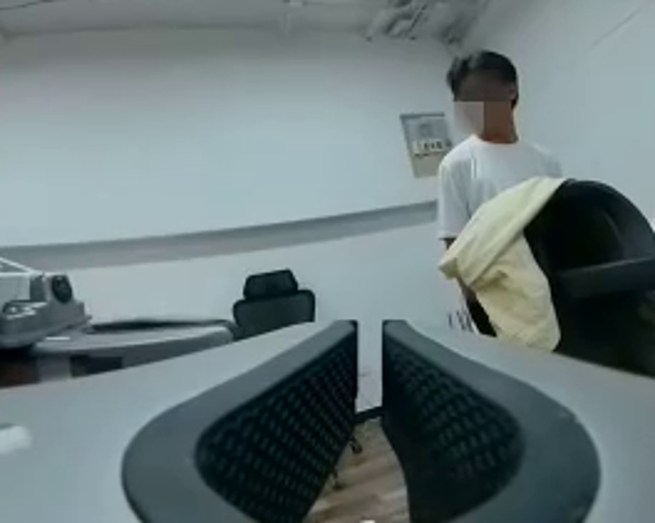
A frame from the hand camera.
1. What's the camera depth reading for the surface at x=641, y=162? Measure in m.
1.88
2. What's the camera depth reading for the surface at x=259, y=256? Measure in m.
2.72
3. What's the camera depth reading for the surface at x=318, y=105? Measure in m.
2.84
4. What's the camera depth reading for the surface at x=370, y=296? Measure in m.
2.88
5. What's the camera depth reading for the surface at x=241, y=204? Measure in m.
2.68
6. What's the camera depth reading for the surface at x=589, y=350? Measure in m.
0.51
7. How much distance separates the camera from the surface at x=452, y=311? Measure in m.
3.03
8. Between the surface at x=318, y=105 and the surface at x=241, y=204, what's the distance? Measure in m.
1.02
